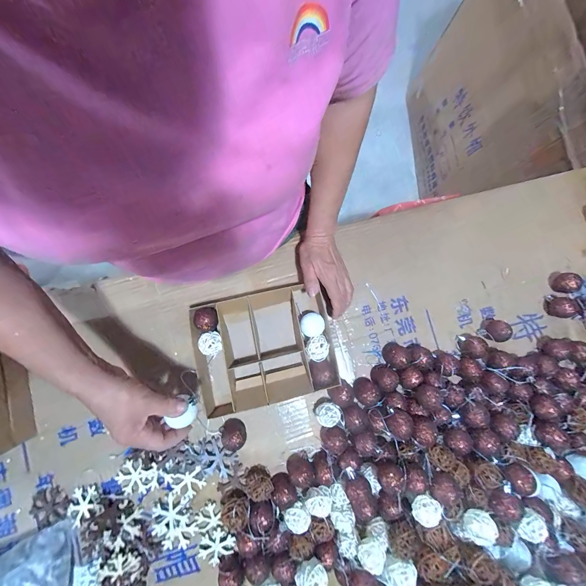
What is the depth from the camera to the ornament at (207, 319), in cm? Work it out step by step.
Edges: (205, 306), (205, 332)
Physical size across the line of sight ≈ 4.2 cm
Apparent size = 332 - 306 = 26 px
Focal length ≈ 280 px
Depth = focal length · physical size / apparent size = 280 · 4.2 / 26 = 45.2 cm
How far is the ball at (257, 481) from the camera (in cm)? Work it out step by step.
Edges: (259, 464), (259, 502)
Physical size across the line of sight ≈ 5.6 cm
Apparent size = 502 - 464 = 38 px
Depth = focal length · physical size / apparent size = 280 · 5.6 / 38 = 41.3 cm
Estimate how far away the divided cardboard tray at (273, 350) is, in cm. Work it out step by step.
Edges: (194, 360), (328, 328)
Physical size across the line of sight ≈ 21.6 cm
Apparent size = √((328 - 194)² + (360 - 328)²) = 138 px
Depth = focal length · physical size / apparent size = 280 · 21.6 / 138 = 43.8 cm
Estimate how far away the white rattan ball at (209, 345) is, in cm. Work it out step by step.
Edges: (209, 331), (209, 356)
Physical size across the line of sight ≈ 4.0 cm
Apparent size = 356 - 331 = 25 px
Depth = focal length · physical size / apparent size = 280 · 4.0 / 25 = 44.8 cm
